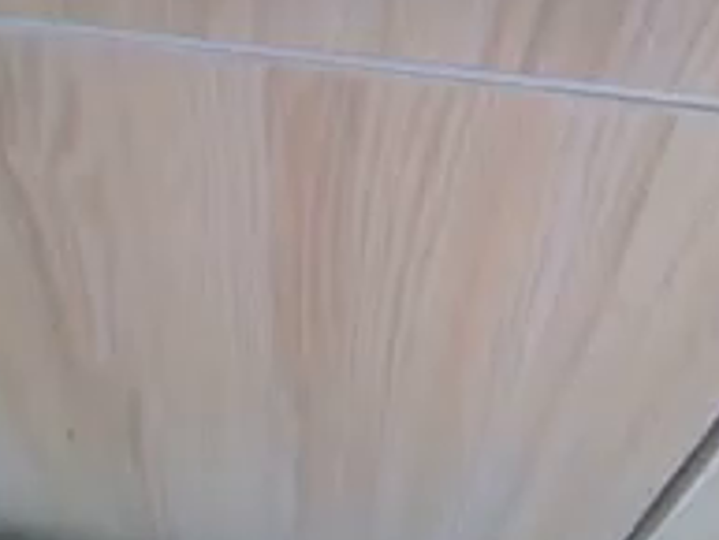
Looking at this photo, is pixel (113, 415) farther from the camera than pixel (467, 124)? yes
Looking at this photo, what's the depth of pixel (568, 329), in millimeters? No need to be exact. 536mm
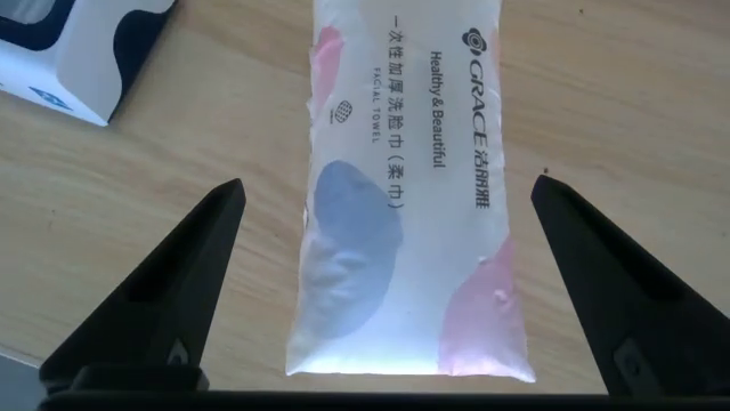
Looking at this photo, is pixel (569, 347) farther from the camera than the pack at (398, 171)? yes
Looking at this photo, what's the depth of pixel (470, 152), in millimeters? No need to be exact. 154mm
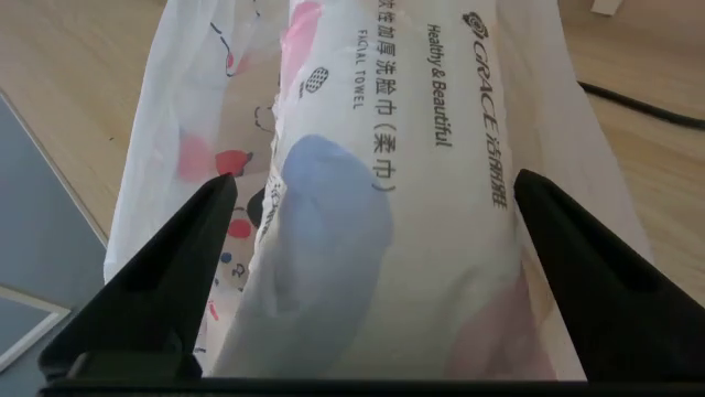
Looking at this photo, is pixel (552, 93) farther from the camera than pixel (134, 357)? yes
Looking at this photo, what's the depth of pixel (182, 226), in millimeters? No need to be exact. 93mm
